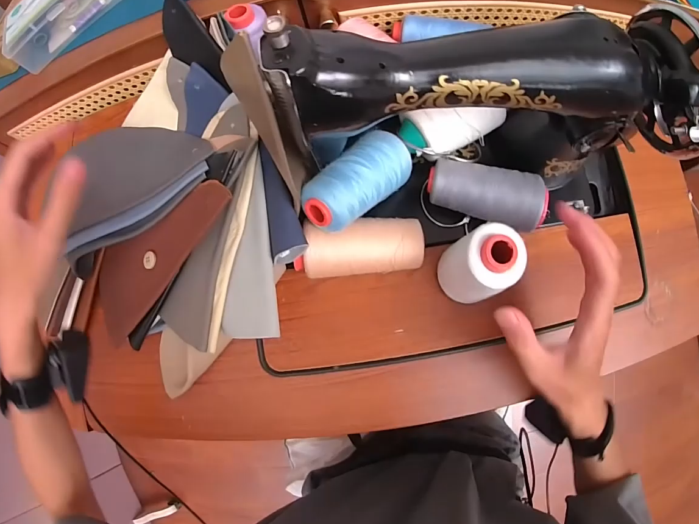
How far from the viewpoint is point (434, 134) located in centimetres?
30.6

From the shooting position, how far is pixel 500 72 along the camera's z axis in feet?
0.624

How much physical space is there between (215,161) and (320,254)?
13.4 cm

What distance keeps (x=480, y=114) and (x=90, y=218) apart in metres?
0.388

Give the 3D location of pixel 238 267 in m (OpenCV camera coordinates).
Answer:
(-0.090, 0.004, 0.298)

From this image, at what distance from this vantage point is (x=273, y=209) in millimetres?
302

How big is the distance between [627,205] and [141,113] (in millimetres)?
563

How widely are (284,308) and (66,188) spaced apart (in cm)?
22.0

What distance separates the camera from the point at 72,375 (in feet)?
0.785

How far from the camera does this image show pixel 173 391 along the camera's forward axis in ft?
1.081

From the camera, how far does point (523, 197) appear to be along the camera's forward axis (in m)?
0.297

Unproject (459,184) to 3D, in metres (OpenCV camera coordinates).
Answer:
(0.096, -0.066, 0.309)

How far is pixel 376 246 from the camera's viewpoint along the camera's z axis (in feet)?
0.999

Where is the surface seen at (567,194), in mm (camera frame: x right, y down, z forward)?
(308, -91, 455)

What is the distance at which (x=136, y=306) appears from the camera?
32.7 cm

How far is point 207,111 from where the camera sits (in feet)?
1.066

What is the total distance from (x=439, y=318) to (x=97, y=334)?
36.2cm

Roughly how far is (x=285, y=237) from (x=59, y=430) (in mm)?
272
